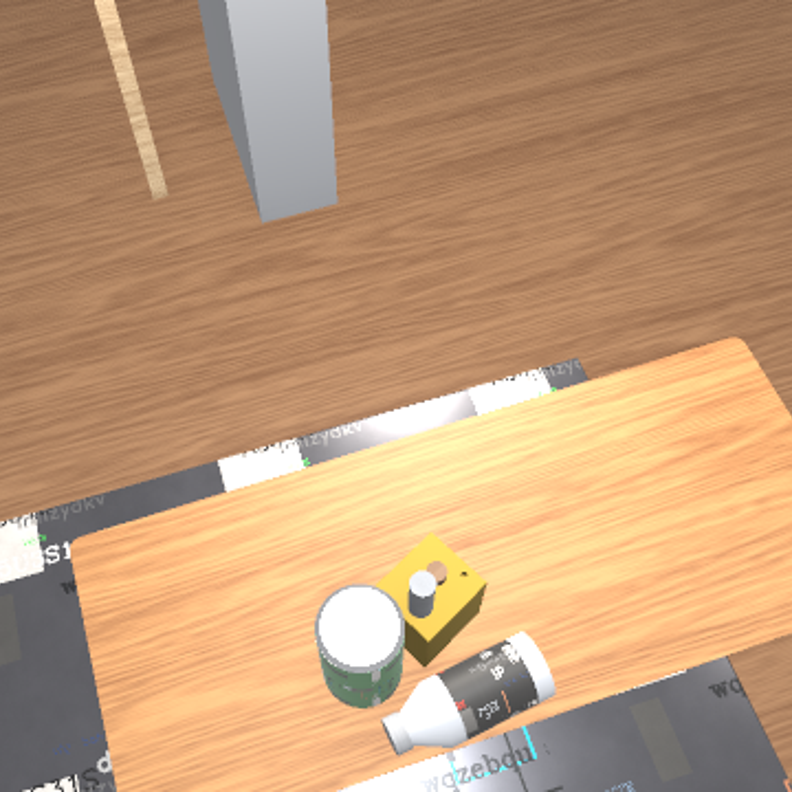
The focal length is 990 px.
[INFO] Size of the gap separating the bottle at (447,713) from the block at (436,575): 0.014 m
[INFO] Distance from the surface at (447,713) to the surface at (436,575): 0.104 m
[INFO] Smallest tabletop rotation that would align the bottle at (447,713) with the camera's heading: 62 degrees
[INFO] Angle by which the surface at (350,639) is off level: 0 degrees
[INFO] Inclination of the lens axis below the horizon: 60 degrees
